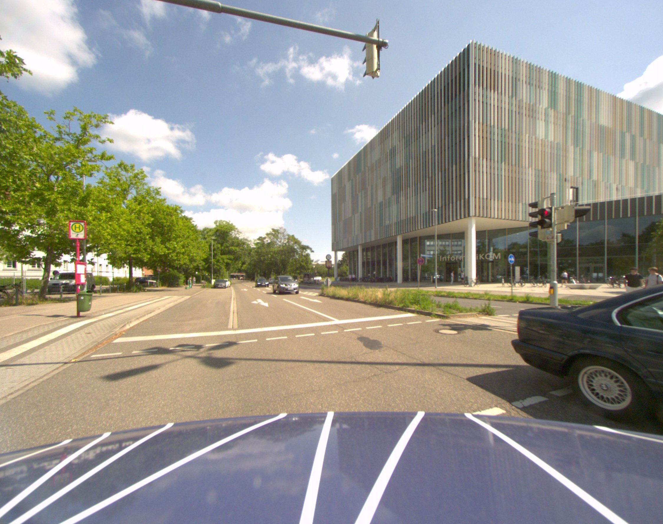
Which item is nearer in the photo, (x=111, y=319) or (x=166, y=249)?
(x=111, y=319)

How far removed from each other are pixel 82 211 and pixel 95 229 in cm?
97

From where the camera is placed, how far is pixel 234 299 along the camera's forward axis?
2064cm

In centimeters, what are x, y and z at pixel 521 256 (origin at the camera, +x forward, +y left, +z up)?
(3791, -2682, 72)

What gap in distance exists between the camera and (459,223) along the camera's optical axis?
34898 mm

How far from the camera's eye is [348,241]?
62.9 m

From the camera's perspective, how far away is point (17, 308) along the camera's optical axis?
12442mm

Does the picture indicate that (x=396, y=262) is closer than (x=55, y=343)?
No

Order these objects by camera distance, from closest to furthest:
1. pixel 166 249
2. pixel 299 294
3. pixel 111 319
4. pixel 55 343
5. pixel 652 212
1. pixel 55 343
2. pixel 111 319
3. pixel 299 294
4. pixel 166 249
5. pixel 652 212

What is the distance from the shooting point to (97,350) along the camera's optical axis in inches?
245

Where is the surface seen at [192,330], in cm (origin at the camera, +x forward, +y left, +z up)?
(857, 452, -222)

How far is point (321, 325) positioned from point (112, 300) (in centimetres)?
1531

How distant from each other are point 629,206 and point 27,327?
5100cm

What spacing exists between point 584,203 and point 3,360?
178 ft

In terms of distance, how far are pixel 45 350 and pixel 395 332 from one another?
27.7ft

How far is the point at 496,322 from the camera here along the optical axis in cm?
377

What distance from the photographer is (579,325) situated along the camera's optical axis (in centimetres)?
333

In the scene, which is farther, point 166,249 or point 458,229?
point 458,229

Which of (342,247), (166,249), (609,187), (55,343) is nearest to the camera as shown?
(55,343)

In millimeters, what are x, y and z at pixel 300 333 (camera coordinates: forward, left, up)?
(7798, 904, -2129)

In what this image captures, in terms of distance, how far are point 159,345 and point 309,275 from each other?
53247 mm

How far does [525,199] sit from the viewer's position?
33.8m

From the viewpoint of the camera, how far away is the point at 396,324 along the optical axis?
29.2 feet
